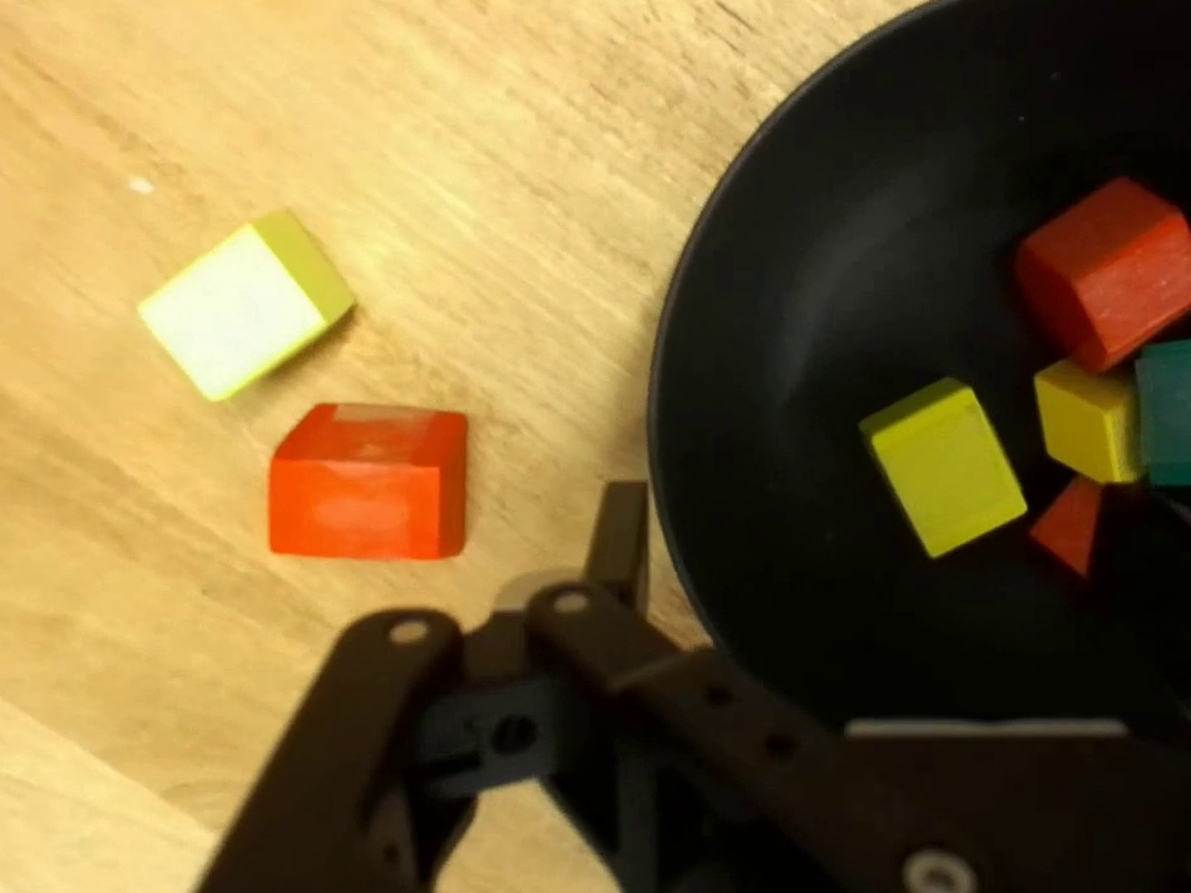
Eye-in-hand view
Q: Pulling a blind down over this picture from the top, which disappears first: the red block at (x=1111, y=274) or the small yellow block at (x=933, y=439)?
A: the red block
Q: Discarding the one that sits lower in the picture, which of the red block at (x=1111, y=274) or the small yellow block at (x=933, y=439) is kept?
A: the red block
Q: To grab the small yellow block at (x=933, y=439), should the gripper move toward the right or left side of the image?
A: right
